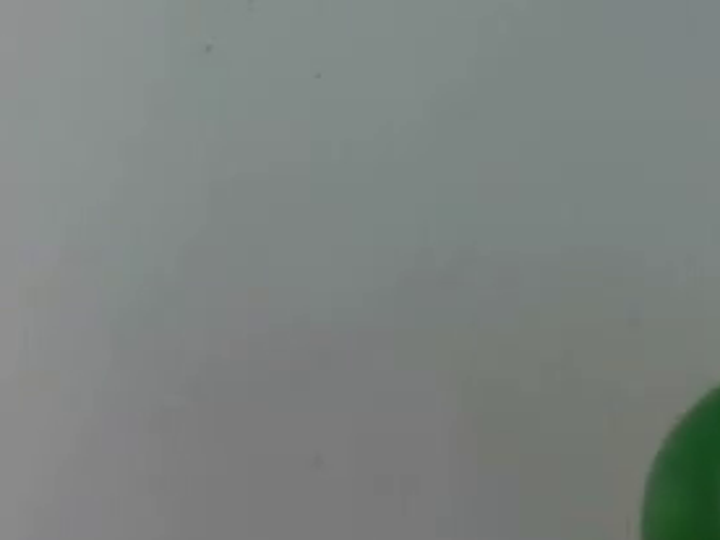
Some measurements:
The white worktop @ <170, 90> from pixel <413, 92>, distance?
1.5 in
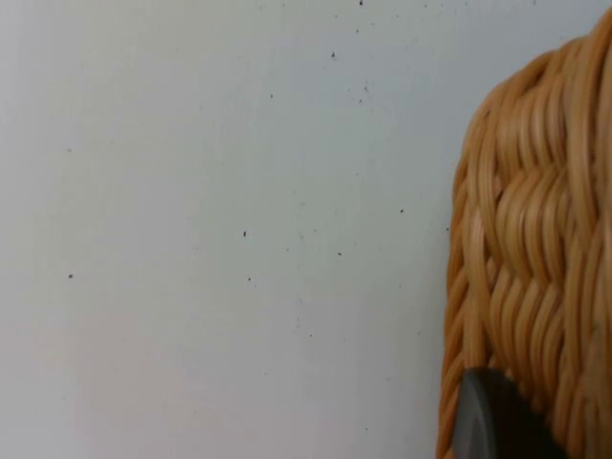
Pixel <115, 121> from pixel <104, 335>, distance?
2.5 in
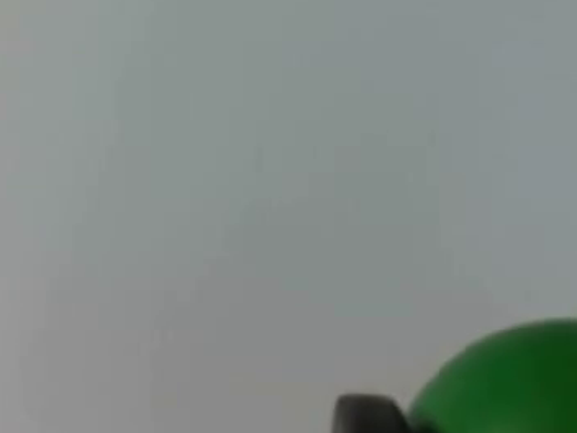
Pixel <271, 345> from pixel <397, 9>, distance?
3.8 in
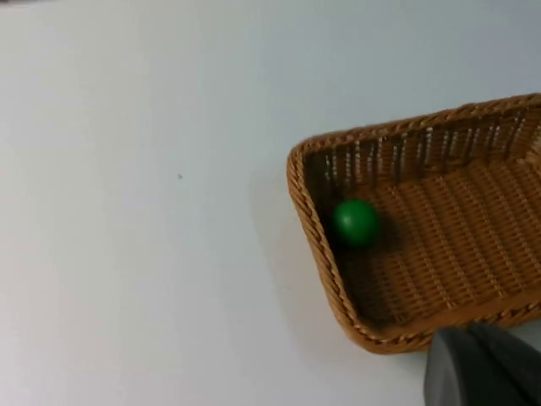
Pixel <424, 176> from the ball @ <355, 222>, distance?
4.5 in
